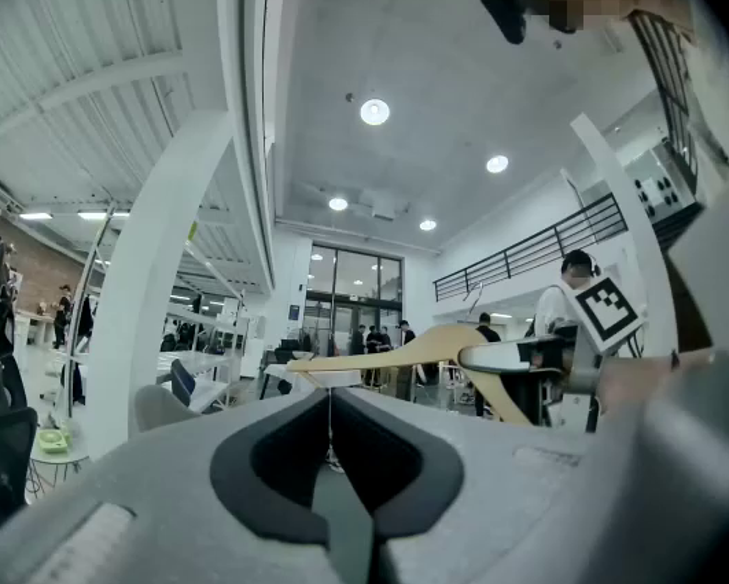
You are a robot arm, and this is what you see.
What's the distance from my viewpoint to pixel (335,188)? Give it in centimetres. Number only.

543.7

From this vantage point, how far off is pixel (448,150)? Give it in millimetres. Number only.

4162

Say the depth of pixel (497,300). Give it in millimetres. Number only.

5539

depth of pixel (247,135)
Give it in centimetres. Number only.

133.4

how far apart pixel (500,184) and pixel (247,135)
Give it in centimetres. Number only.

613.5

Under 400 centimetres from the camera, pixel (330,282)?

no

